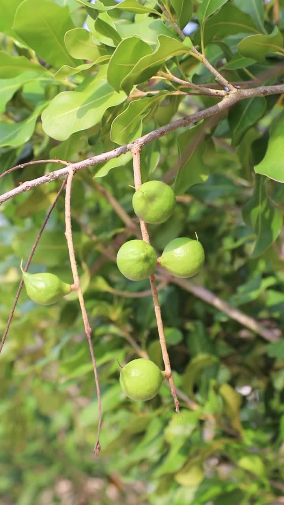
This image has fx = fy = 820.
the green leaf at (79, 109) physical width: 3 centimeters.
length of the thin twig at (79, 293): 17 centimeters.
width of the unripe fruit on stem at (45, 287): 2 centimeters.
